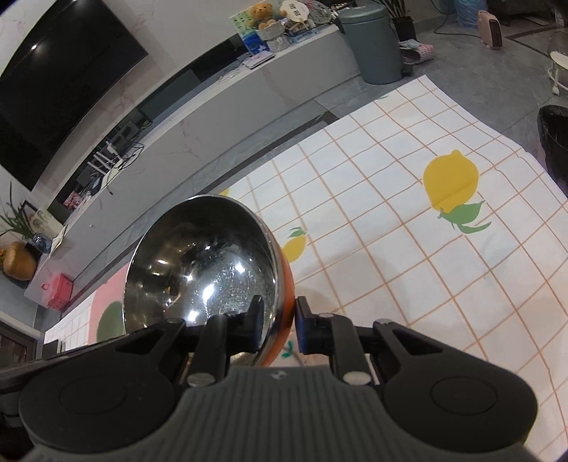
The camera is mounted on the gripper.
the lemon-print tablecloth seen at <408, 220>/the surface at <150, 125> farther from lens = the surface at <150, 125>
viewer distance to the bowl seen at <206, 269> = 0.167 m
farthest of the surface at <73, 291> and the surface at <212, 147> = the surface at <73, 291>
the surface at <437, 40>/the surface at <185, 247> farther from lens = the surface at <437, 40>
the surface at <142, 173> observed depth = 1.275 m
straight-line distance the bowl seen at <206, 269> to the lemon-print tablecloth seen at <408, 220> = 0.211 m
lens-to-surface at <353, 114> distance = 0.392 m
